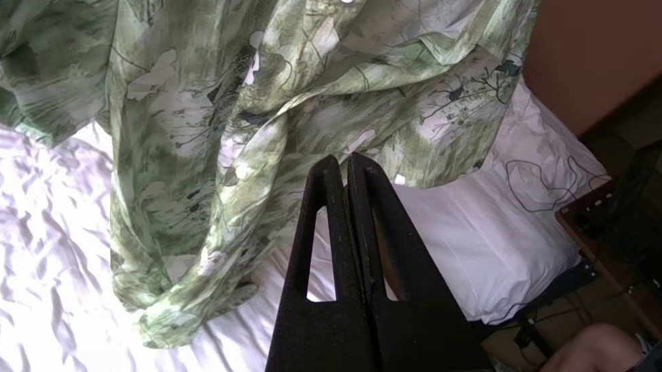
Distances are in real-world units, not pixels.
[request] Compute the norm of the vector from the spot at (611, 91) to the spot at (241, 328).
[reply] Approx. 2.23 metres.
[request] What's the camera's distance to the spot at (21, 360)?
[reply] Approx. 0.57 metres.
[request] I need to know which of the spot at (601, 264) and the spot at (611, 91) is farther from the camera.
[reply] The spot at (611, 91).
[request] Taking depth into account, what's the distance between the spot at (601, 264) and the spot at (605, 54)?
[reply] Approx. 1.52 metres.
[request] From the camera's point of view, which is nearer: the spot at (605, 54) or the spot at (470, 285)?
[reply] The spot at (470, 285).
[request] How far into the scene is the spot at (241, 328), counting from the camera?
[reply] Approx. 0.74 metres.
[request] distance camera the spot at (417, 204)
[reply] Approx. 1.50 metres.
[request] Roughly how far is the spot at (417, 204) from the spot at (21, 360) in the actual scene?
[reply] Approx. 1.19 metres.
